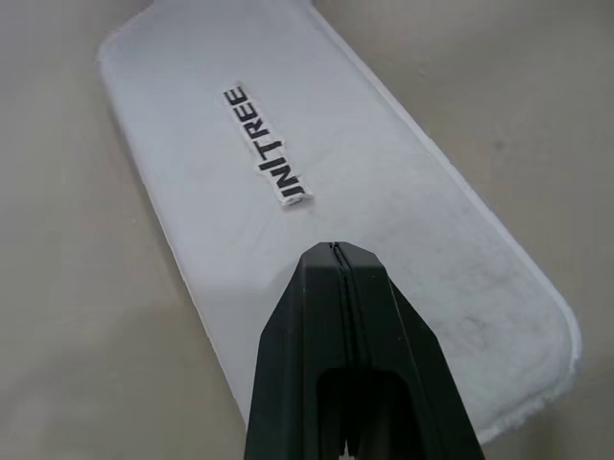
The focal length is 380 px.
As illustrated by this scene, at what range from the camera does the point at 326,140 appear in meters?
0.120

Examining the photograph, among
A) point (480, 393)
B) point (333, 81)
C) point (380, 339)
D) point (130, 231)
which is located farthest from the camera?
point (130, 231)

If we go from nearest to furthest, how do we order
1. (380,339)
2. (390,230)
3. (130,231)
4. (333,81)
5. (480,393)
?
(380,339) < (480,393) < (390,230) < (333,81) < (130,231)

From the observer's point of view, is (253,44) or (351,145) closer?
(351,145)

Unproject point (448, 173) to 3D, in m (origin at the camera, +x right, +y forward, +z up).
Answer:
(0.041, 0.108, 0.016)

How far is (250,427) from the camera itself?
55mm

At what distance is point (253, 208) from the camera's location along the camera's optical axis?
11.9 cm

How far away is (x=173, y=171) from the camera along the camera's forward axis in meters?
0.134

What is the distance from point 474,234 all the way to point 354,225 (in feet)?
0.105

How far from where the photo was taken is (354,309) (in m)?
0.066

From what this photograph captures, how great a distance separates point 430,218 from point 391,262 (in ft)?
0.052

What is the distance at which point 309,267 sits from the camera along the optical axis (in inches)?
2.83

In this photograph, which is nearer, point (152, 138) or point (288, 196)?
point (288, 196)

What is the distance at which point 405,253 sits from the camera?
0.337ft

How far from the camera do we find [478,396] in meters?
0.085

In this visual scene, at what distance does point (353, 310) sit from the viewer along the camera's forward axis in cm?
6.6

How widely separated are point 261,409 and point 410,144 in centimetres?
8.7

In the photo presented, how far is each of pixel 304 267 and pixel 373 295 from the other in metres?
0.014

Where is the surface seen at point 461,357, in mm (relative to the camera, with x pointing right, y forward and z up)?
(37, 90, -30)

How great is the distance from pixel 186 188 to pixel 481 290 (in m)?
0.096

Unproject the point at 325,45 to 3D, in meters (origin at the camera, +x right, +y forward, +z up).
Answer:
(0.007, 0.137, 0.067)

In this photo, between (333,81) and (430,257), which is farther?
(333,81)

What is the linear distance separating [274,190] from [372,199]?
0.100 ft
